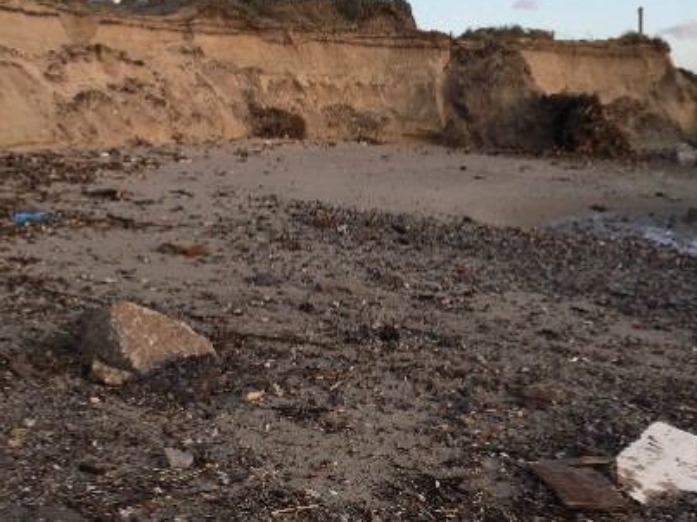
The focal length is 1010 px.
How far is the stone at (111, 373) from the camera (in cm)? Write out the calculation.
Opposite edges: (88, 362), (133, 380)
Real span: about 25.3 cm
Span in the image = sqrt((133 - 88)^2 + (380 - 362)^2) = 48 px
Distance from the camera = focal length * real span / span in the image = 1010 * 25.3 / 48 = 532.4 cm
